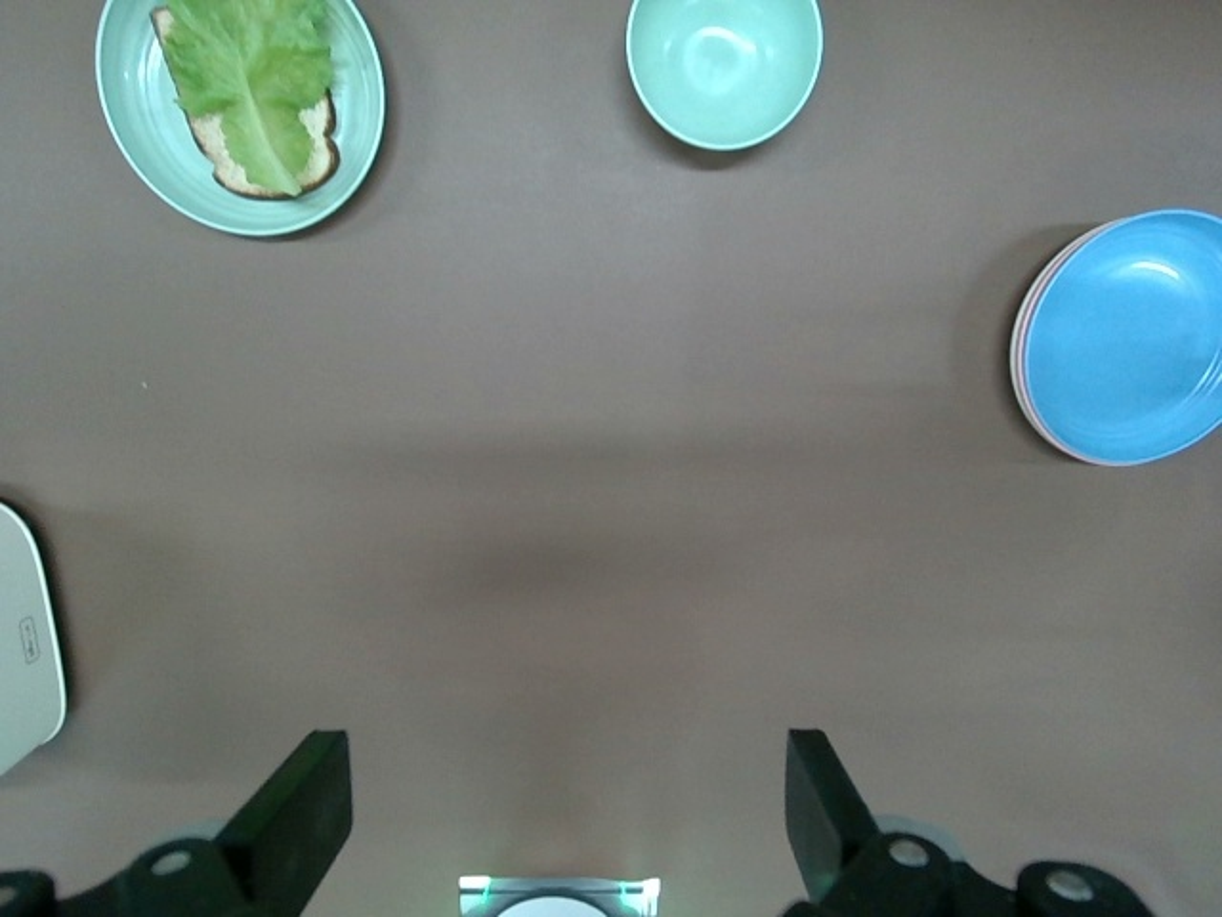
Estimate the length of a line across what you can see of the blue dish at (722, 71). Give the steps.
True size ≈ 12.8 cm
Edges: (631, 75), (816, 75)
Size in the image = 816 - 631 = 185 px
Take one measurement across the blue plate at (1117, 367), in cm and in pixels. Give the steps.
True size ≈ 19.3 cm
Edges: (1117, 222), (1117, 463)
Size in the image = 463 - 222 = 241 px
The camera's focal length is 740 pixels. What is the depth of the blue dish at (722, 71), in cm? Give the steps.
Distance = focal length * true size / size in the image = 740 * 12.8 / 185 = 51.2 cm
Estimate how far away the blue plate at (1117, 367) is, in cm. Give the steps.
Distance = focal length * true size / size in the image = 740 * 19.3 / 241 = 59.3 cm
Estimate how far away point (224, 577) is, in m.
0.635
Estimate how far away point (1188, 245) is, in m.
0.575
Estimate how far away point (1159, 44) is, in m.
0.557
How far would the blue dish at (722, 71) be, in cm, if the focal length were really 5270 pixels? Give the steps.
Distance = focal length * true size / size in the image = 5270 * 12.8 / 185 = 364.6 cm
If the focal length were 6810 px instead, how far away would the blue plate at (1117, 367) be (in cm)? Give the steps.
Distance = focal length * true size / size in the image = 6810 * 19.3 / 241 = 545.4 cm
